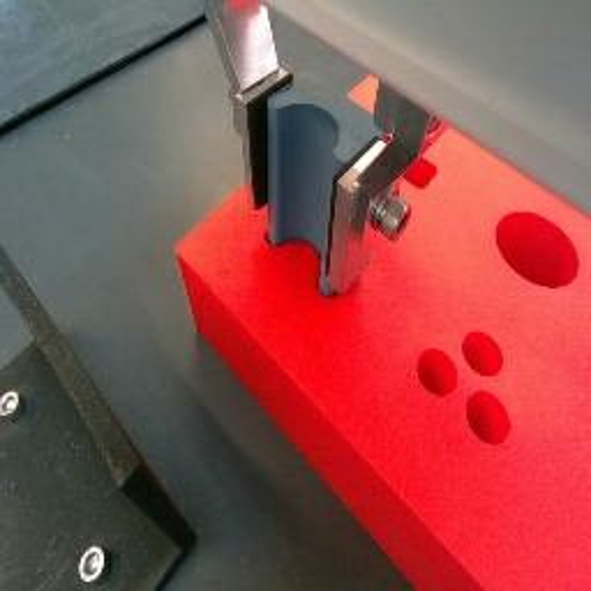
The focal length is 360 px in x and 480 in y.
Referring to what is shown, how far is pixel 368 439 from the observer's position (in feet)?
0.41

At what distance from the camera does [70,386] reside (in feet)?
0.41

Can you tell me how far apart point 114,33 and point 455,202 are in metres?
0.32

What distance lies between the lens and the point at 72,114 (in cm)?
29.7

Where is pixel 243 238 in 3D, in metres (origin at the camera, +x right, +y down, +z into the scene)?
(-0.021, -0.020, 0.166)

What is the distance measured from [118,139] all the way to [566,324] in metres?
0.30

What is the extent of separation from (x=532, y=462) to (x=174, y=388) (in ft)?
0.51

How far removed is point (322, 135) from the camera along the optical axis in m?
0.14

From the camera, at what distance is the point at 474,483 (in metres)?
0.12

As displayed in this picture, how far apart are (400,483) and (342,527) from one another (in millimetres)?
51

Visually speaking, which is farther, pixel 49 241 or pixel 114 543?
pixel 49 241

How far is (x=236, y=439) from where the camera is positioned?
174 mm

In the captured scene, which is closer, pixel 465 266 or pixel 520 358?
pixel 520 358

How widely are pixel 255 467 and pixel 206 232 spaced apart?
0.281 feet

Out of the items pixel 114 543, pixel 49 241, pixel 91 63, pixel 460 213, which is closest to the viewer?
pixel 114 543

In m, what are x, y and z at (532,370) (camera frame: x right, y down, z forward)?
(0.092, 0.021, 0.135)

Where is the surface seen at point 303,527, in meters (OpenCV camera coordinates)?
(0.006, 0.076, 0.156)

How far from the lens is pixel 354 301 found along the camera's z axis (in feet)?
0.49

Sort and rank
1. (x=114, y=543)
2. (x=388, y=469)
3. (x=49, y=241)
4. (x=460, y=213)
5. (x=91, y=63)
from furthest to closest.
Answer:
(x=91, y=63) > (x=49, y=241) > (x=460, y=213) > (x=114, y=543) > (x=388, y=469)

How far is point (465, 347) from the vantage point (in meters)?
0.14

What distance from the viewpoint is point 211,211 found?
24.5 cm

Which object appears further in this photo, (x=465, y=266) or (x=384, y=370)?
(x=465, y=266)

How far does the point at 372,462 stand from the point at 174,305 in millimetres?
136
